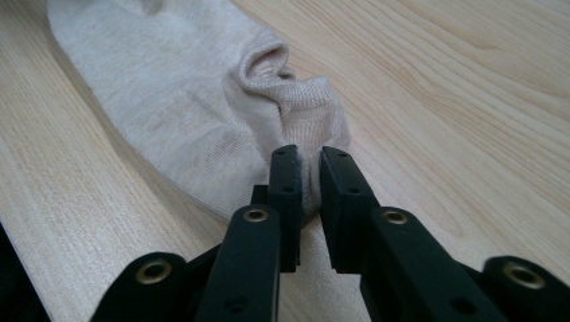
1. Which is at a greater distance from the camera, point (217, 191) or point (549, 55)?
point (549, 55)
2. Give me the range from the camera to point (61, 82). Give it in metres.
0.141
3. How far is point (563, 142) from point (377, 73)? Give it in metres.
0.104
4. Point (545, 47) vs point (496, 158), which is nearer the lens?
point (496, 158)
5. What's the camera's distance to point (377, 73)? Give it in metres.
0.166
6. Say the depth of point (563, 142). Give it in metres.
0.154
